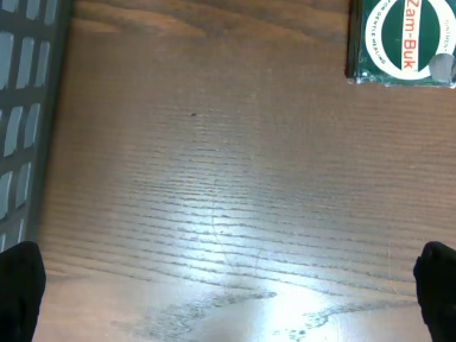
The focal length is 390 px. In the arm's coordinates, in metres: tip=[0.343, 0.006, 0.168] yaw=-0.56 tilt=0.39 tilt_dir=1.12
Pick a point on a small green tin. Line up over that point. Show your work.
Small green tin: at (406, 19)
Going straight down, the gripper lands at: (235, 159)
Offset right in the picture ≈ 0.103 m
Offset up in the picture ≈ 0.090 m
Picture right, in the arm's axes = (cos(yaw), sin(yaw)) = (cos(-0.56), sin(-0.56)) = (0.847, -0.531)
Picture up, in the arm's axes = (-sin(yaw), cos(yaw)) = (0.531, 0.847)
Move = offset right * picture right + offset up * picture up = 0.103 * (0.847, -0.531) + 0.090 * (0.531, 0.847) = (0.135, 0.022) m
New position = tip + move = (0.343, 0.006) + (0.135, 0.022) = (0.478, 0.028) m
Distance to move = sqrt(0.135^2 + 0.022^2) = 0.137 m
Lined up before the move (within 0.02 m)? 0.137 >= 0.02, so no
